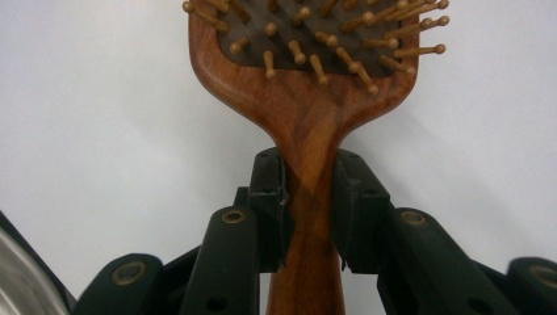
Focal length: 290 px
- The wooden hairbrush at (305, 72) and the point at (103, 87): which is further from the camera?
- The point at (103, 87), it's more distant.
- how far is it the point at (456, 36) to the wooden hairbrush at (305, 72)
A rough figure will do.
- Roughly 0.16 meters in a straight line.
- Please tell me the depth of the point at (57, 240) as seen from the camera. A rough figure will do.
- Roughly 0.15 meters from the viewpoint.
- What depth does the camera see the point at (352, 143) at? A rough figure will do.
- It's about 0.17 meters away.
- What's the range from the camera to the point at (498, 61)? A rough figure will do.
- I'd estimate 0.19 meters.
